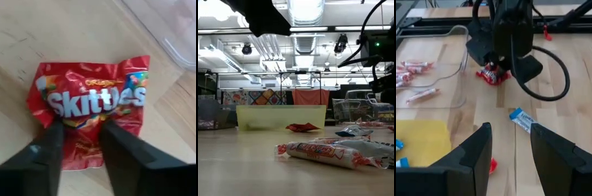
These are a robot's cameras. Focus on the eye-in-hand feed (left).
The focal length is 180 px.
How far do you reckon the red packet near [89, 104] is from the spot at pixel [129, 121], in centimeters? approximately 2.6 cm
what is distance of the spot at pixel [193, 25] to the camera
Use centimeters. approximately 11.7 cm
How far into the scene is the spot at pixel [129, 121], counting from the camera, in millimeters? approximately 103 mm
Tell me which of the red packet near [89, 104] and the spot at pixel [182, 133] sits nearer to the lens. the red packet near [89, 104]
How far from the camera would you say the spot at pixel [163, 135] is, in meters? approximately 0.129 m
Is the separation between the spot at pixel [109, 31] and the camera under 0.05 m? no
